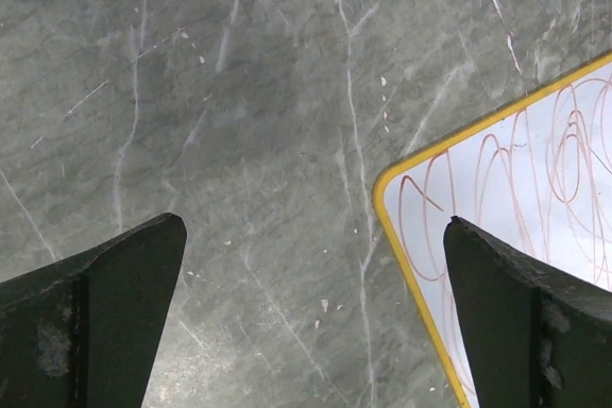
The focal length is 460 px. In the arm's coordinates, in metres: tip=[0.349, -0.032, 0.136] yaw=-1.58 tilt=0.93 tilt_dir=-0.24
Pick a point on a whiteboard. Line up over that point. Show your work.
Whiteboard: pixel (583, 174)
Going straight down, the gripper lands at: (256, 199)
Gap right in the picture ≈ 0.243 m
Gap up in the picture ≈ 0.016 m
Picture right, in the arm's axes = (cos(yaw), sin(yaw)) = (cos(-1.58), sin(-1.58)) = (-0.009, -1.000)
Picture up, in the arm's axes = (-sin(yaw), cos(yaw)) = (1.000, -0.009)
Move = gap right * picture right + gap up * picture up = 0.243 * (-0.009, -1.000) + 0.016 * (1.000, -0.009) = (0.014, -0.243) m
New position = tip + move = (0.349, -0.032) + (0.014, -0.243) = (0.363, -0.275) m
Distance to move = sqrt(0.014^2 + (-0.243)^2) = 0.243 m
Lined up before the move (within 0.02 m)? 0.243 >= 0.02, so no
